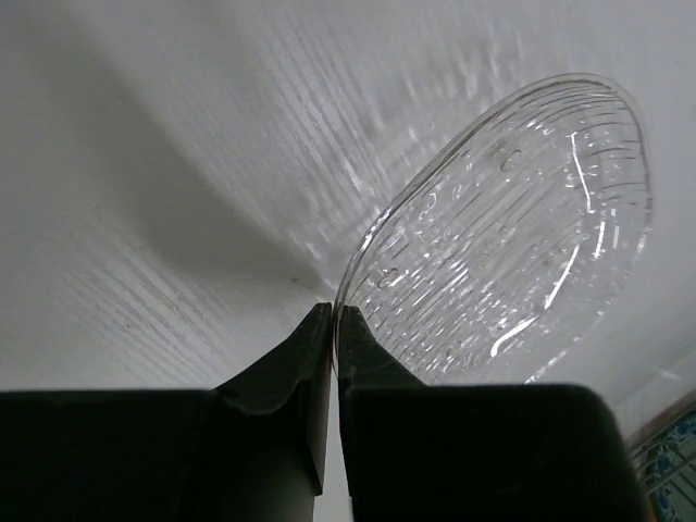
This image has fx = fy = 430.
1. Taking depth into account, what's the distance between the surface at (x=234, y=175) and the surface at (x=38, y=163)? Answer in cm. Tell me briefly.
Measured point to point, the surface at (x=234, y=175) and the surface at (x=38, y=163) are 5 centimeters apart.
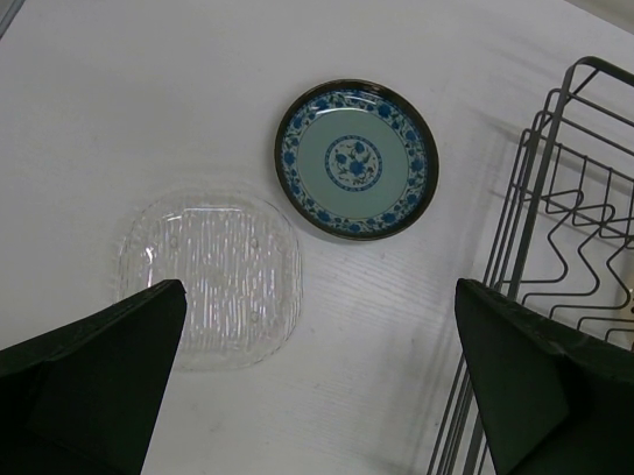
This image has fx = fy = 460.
2. Taking depth into account, what's the distance between the surface at (x=89, y=449) and the surface at (x=156, y=385)? Answer in cm. Tell me briefly.
Measured point to point, the surface at (x=89, y=449) and the surface at (x=156, y=385) are 3 centimeters apart.
